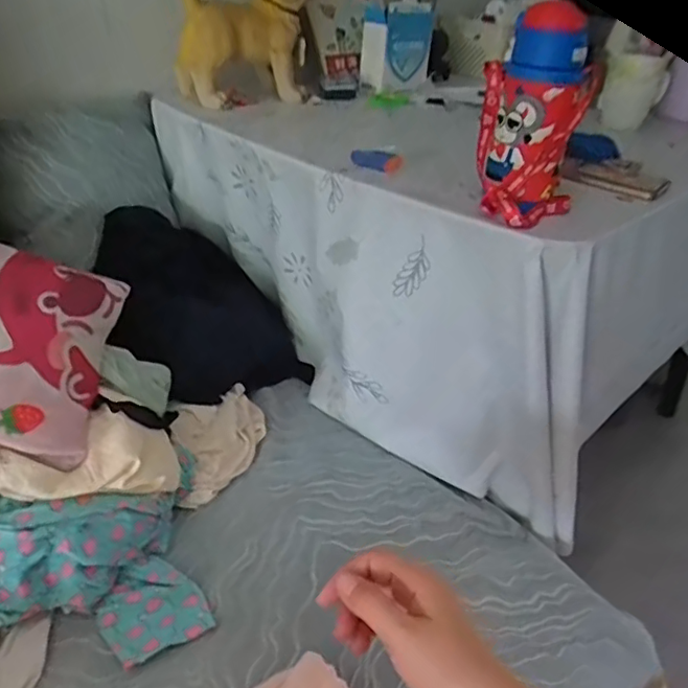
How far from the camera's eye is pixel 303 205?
2.506ft

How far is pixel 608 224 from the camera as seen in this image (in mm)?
809

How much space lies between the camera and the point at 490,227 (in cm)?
59.8

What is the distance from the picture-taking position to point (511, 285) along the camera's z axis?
60.6 cm

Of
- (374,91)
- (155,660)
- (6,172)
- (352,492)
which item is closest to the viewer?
(155,660)

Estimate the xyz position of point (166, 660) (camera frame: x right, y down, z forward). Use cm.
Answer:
(-16.0, 28.5, 55.5)

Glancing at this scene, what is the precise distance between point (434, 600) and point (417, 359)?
38.5cm

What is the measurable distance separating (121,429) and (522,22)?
0.552 metres

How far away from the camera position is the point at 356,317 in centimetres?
74.7

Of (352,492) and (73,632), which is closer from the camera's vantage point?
(73,632)

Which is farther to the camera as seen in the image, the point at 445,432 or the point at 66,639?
the point at 445,432

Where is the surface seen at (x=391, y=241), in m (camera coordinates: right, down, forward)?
(0.053, -0.114, 0.680)

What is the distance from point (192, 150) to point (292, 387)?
0.385m

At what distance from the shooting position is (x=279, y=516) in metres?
0.704

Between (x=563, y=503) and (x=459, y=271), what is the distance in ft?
1.026

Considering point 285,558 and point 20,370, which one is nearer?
point 20,370

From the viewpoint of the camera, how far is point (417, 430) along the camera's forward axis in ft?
2.571

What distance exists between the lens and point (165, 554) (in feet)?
2.152

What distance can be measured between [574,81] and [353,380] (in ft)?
1.364

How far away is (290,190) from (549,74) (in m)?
0.343

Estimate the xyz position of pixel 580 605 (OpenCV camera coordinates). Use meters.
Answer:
(0.252, 0.279, 0.650)

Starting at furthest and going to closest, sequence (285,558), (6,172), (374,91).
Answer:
(374,91) → (6,172) → (285,558)

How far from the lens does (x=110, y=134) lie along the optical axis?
2.965ft
